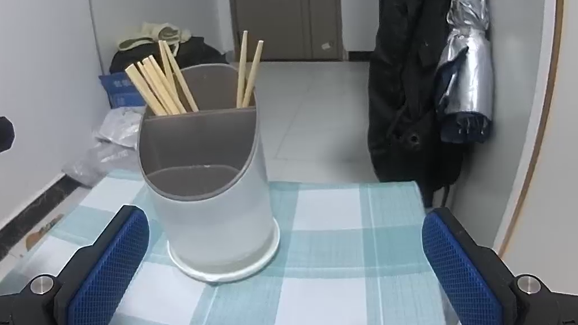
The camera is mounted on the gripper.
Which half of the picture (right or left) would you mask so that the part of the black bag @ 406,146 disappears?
right

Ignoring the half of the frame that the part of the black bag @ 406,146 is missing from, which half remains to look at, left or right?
right

